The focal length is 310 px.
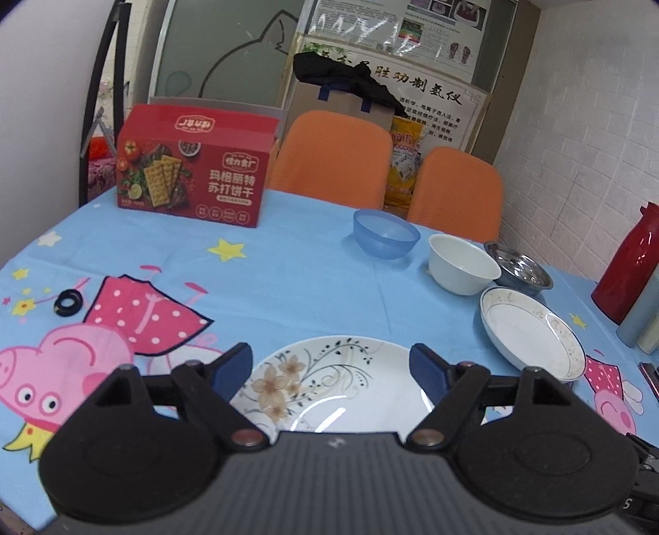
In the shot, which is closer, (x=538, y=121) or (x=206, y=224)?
(x=206, y=224)

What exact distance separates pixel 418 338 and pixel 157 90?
167.6cm

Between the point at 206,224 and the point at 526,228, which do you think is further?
the point at 526,228

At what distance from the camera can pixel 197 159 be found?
0.344 m

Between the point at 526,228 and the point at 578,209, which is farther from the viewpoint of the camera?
the point at 526,228

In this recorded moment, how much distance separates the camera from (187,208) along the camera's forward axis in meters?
0.378

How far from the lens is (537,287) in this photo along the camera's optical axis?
0.401 meters

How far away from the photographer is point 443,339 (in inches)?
12.24

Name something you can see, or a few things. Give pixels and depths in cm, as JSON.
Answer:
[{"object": "tabletop", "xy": [288, 280], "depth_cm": 32.9}]

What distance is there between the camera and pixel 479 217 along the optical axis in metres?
1.009

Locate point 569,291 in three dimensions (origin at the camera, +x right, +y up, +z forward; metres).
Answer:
(0.510, -0.039, 0.545)

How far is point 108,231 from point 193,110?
19.6 centimetres

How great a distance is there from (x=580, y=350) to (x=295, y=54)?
4.356ft

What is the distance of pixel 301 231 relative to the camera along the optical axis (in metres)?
0.435

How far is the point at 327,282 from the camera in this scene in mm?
346

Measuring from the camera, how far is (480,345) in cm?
31.8

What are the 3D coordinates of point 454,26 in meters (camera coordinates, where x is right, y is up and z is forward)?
(0.524, 1.136, 0.989)

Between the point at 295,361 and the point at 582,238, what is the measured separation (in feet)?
3.184
